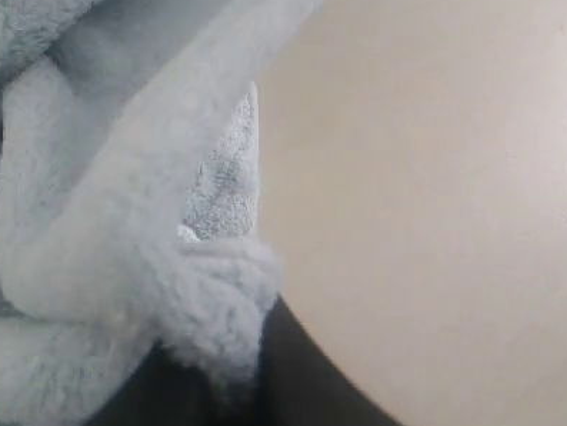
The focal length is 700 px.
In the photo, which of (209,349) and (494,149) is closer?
(209,349)

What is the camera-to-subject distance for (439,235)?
0.360 m

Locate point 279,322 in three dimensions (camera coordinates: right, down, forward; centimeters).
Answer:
(-0.1, 1.6, 10.5)

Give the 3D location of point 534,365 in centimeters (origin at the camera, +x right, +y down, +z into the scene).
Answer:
(11.8, 7.2, 34.8)

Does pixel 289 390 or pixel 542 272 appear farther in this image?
pixel 542 272

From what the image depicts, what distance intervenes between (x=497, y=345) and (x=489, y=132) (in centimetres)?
12.0

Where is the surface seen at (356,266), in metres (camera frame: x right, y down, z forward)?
(0.034, 0.025, 0.338)

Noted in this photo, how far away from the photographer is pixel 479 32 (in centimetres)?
42.7

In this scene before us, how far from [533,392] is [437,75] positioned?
0.174m

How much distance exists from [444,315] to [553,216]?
0.308 feet

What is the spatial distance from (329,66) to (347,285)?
12.3 cm

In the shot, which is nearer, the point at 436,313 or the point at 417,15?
the point at 436,313

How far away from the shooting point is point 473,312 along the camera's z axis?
349mm

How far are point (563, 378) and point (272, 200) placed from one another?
6.35 inches

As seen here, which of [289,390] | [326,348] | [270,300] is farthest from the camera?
[326,348]

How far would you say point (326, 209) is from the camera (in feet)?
1.132

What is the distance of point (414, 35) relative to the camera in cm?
40.9

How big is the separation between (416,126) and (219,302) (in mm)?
294

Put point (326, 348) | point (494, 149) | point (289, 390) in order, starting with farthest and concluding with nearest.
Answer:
point (494, 149) > point (326, 348) > point (289, 390)

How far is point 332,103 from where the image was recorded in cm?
37.1

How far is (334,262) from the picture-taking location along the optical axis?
0.335m

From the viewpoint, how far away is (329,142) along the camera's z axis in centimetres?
36.1

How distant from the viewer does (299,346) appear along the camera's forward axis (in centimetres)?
9.6
